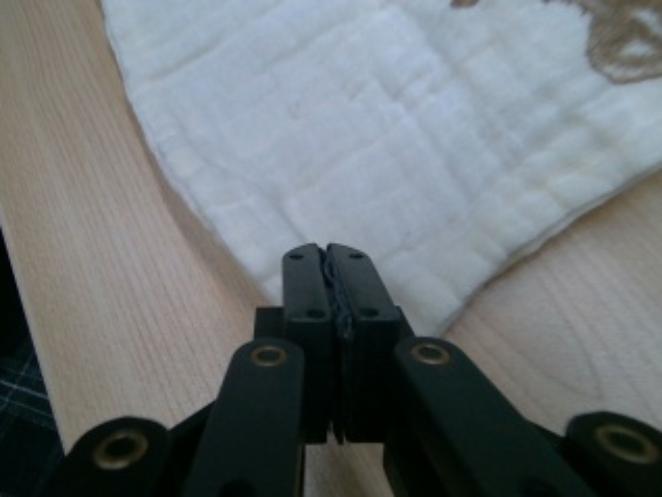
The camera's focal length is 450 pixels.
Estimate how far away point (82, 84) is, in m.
0.167
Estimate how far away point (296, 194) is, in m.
0.133
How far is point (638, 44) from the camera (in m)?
0.130
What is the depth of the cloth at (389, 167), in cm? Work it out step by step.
Actual size ≈ 13.9 cm
Opposite edges: (161, 167), (656, 167)
Apparent size = 656 - 161 = 495 px
Depth = focal length · actual size / apparent size = 450 · 13.9 / 495 = 12.6 cm
